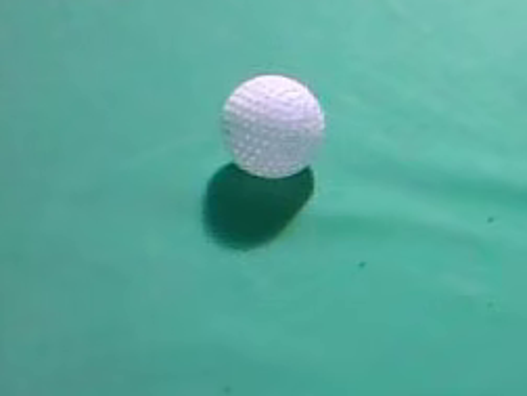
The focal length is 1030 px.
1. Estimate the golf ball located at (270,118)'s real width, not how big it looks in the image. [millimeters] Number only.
37
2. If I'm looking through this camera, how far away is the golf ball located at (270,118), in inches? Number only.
15.0
